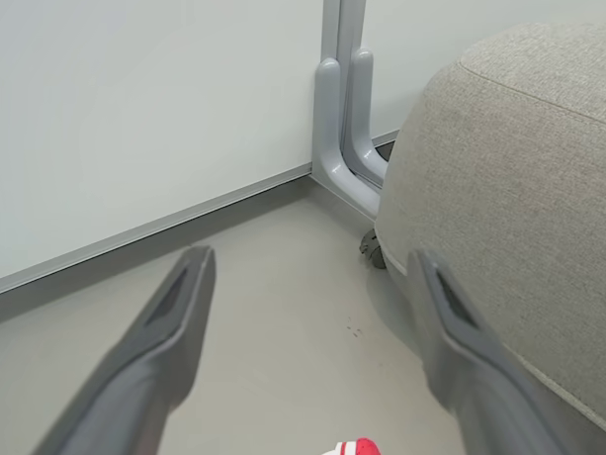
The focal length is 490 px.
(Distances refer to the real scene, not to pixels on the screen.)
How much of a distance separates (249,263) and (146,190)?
176 mm

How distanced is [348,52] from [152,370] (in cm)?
67.1

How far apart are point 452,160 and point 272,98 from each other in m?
0.30

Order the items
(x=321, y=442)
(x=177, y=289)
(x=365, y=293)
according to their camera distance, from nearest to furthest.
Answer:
(x=177, y=289), (x=321, y=442), (x=365, y=293)

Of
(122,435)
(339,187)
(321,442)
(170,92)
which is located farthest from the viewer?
(339,187)

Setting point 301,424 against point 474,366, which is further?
point 301,424

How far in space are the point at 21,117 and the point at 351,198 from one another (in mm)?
423

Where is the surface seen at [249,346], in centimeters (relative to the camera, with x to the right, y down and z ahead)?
(-6.2, 14.1, 56.7)

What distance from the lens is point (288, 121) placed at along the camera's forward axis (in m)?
0.68

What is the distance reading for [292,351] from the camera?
1.854 feet

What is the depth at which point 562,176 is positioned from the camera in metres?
0.35

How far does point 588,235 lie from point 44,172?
50.3cm

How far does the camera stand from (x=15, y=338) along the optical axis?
557 millimetres

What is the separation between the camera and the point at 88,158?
521 millimetres

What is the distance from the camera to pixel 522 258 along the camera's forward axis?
15.34 inches

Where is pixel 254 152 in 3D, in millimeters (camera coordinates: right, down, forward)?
(-65, -103, 665)

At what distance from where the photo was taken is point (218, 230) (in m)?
0.73

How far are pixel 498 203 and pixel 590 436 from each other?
217mm

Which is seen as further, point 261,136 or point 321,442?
point 261,136

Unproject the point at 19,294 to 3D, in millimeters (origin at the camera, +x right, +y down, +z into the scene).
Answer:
(-366, 86, 612)

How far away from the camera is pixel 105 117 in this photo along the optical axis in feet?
1.67

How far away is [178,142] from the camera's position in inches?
22.90

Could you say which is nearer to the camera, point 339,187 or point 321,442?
point 321,442
